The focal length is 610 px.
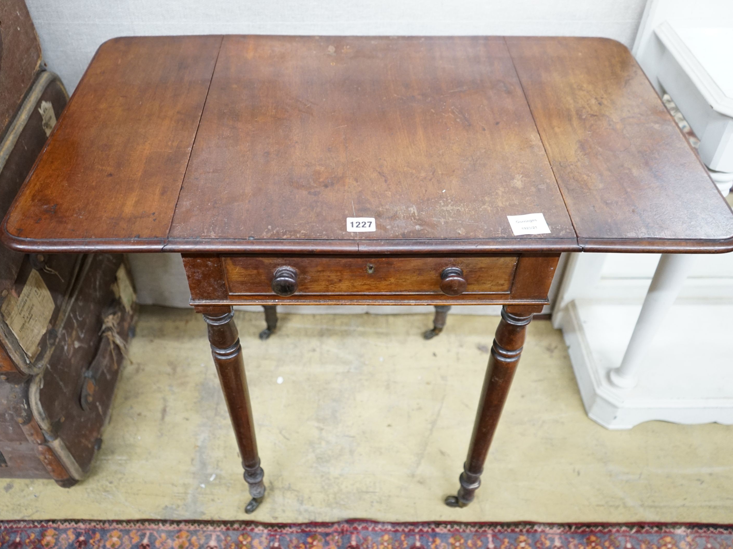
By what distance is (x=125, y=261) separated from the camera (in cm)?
177

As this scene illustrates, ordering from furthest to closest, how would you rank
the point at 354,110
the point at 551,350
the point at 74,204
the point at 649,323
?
1. the point at 551,350
2. the point at 649,323
3. the point at 354,110
4. the point at 74,204

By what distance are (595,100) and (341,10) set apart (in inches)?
24.0

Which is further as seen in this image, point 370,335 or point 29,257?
point 370,335

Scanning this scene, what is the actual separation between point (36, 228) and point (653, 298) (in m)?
1.23

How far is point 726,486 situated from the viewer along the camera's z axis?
1515mm

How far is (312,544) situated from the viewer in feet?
4.60

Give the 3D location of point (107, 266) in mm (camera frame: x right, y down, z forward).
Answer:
(-693, -21, 1626)

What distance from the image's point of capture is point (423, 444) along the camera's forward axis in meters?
1.59

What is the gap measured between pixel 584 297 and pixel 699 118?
2.42 feet

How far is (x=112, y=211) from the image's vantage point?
36.7 inches

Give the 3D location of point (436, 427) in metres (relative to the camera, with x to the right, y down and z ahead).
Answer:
(0.19, 0.41, 1.63)

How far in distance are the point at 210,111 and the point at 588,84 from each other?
74 cm

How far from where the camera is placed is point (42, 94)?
1297mm

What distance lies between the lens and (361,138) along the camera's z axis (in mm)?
1077

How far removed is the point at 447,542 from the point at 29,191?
3.73 feet

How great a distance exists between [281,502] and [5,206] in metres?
0.89

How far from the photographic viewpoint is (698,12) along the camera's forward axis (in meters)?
1.35

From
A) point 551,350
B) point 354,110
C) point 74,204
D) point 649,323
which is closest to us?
point 74,204

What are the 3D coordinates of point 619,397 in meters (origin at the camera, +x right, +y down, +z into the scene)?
(0.66, 0.32, 1.57)

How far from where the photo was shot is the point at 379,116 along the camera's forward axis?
1129 millimetres
